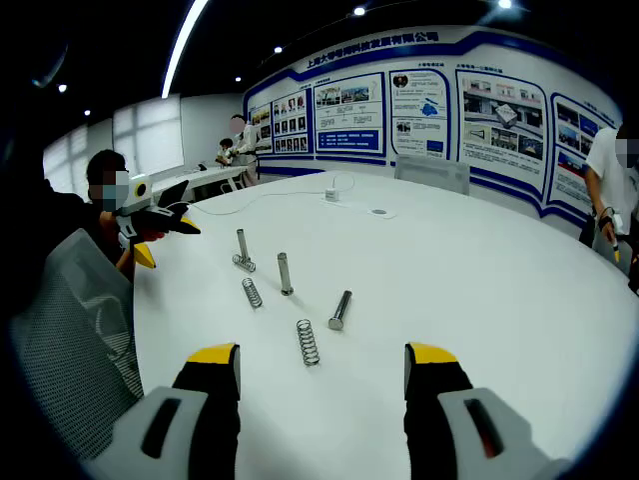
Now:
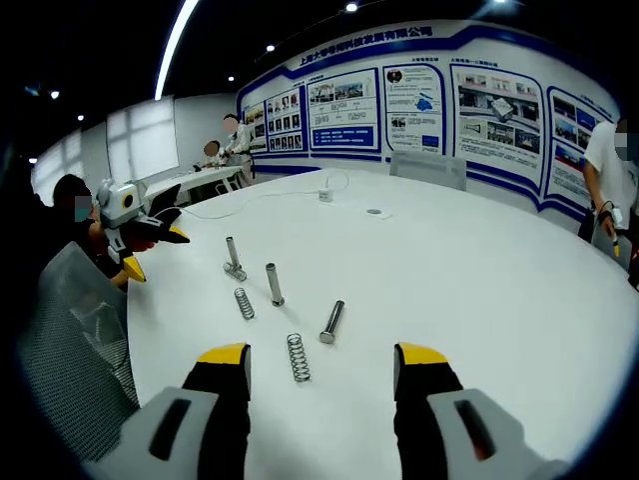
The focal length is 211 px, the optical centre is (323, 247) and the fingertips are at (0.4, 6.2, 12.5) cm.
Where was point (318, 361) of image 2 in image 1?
[326, 346]
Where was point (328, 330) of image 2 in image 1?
[337, 317]
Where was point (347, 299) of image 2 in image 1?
[354, 290]
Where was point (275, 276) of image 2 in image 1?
[285, 265]
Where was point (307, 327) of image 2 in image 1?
[315, 314]
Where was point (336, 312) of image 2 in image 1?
[344, 301]
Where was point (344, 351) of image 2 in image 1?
[353, 338]
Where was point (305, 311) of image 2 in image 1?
[313, 300]
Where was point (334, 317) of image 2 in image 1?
[342, 306]
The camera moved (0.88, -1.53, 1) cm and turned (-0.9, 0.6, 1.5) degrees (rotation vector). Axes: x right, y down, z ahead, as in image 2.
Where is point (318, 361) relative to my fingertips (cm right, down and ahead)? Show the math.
Match in image 1: (326, 346)
Lens distortion: too large to triangulate
Depth: about 18.7 cm
Right of the camera: about -0.6 cm
Down from the camera: about 11.3 cm
Offset = (right, down, depth) - fingertips = (-0.6, 11.3, 18.7) - (0.4, 6.2, 12.5) = (-1.0, 5.1, 6.2) cm
Would the fingertips close on that exact spot? no
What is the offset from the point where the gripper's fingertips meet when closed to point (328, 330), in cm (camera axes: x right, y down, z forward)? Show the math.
Match in image 1: (337, 317)
Lens distortion: too large to triangulate
Depth: about 20.5 cm
Right of the camera: about 0.5 cm
Down from the camera: about 8.6 cm
Offset = (right, down, depth) - fingertips = (0.5, 8.6, 20.5) - (0.4, 6.2, 12.5) = (0.1, 2.4, 8.0) cm
Would the fingertips close on that exact spot? no
